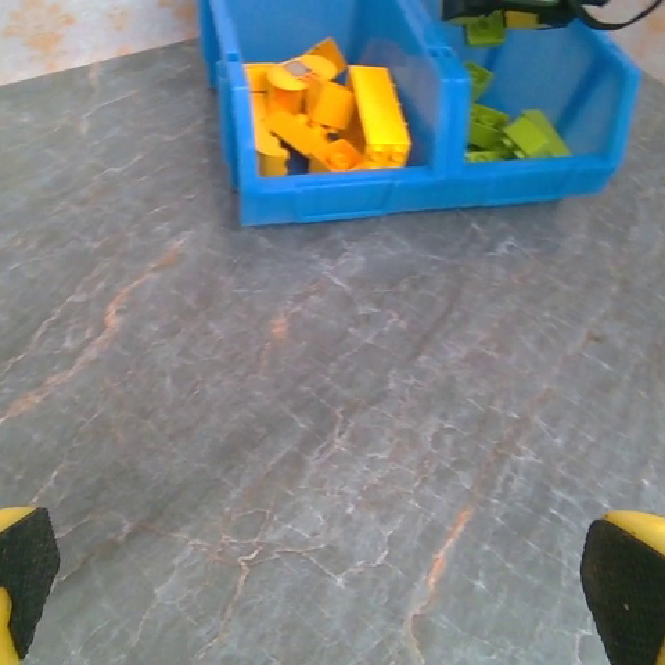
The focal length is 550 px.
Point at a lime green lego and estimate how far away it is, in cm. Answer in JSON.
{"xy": [484, 31], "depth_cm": 43.9}
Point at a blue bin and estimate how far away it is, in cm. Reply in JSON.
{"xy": [567, 72], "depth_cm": 45.9}
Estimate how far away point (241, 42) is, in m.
0.504
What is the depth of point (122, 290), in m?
0.379
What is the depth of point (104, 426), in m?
0.326
